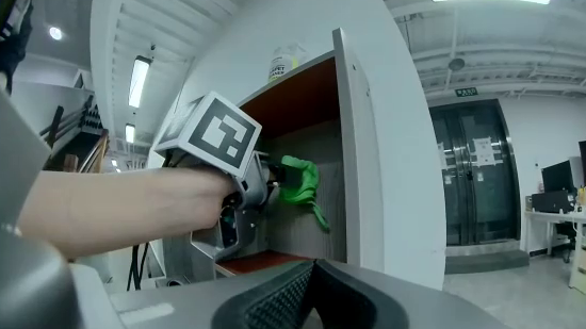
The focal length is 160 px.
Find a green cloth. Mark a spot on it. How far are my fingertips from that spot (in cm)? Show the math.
Where the fingertips would meet: pixel (307, 259), depth ≈ 10.7 cm
Green cloth: pixel (306, 195), depth ≈ 27.6 cm
Forward = object depth − fingertip depth = 27.6 − 10.7 = 16.9 cm
Right of the fingertips ≈ -1.2 cm
Down from the fingertips ≈ -3.3 cm
Straight-line distance = √(forward² + right² + down²) = √(16.9² + (-1.2)² + (-3.3)²) = 17.3 cm
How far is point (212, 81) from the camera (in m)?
0.72
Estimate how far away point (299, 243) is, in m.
0.31
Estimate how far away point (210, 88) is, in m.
0.71
